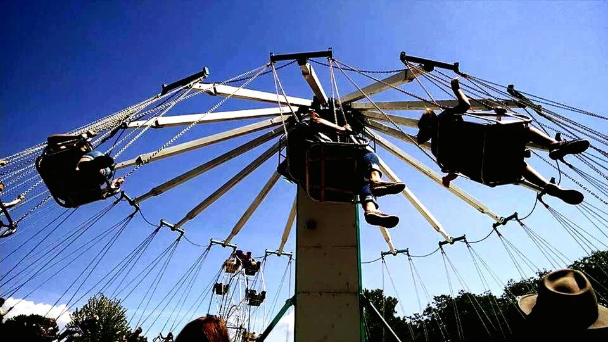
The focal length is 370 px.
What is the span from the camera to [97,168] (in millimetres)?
6605

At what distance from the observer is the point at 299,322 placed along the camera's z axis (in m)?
8.66

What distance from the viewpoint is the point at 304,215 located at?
32.4ft

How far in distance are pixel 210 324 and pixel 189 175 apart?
988 centimetres

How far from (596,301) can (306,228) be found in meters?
7.33

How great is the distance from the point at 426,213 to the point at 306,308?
6.07 m

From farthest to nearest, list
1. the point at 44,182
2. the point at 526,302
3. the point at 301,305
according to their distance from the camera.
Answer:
the point at 301,305 → the point at 44,182 → the point at 526,302

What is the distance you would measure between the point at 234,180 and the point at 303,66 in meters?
4.57

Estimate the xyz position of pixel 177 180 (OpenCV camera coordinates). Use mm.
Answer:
(-3946, 285, 11516)

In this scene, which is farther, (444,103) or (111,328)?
(111,328)

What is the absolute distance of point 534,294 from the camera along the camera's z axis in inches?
127

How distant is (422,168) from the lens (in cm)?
1141

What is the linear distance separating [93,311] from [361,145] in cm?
3809

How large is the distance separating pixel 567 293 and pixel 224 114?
870 cm

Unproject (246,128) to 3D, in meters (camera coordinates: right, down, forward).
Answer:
(-1.70, -1.23, 10.84)

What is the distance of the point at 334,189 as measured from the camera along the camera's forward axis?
310 inches

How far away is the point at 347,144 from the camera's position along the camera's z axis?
23.3ft

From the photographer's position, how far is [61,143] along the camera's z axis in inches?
252

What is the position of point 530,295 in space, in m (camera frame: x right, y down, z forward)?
(2.00, 1.10, 3.27)

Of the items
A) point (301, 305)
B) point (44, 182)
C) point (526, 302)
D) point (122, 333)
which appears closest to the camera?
point (526, 302)

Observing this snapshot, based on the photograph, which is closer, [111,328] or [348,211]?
[348,211]

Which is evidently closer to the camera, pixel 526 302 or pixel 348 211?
pixel 526 302

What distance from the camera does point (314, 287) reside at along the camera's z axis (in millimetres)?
8914
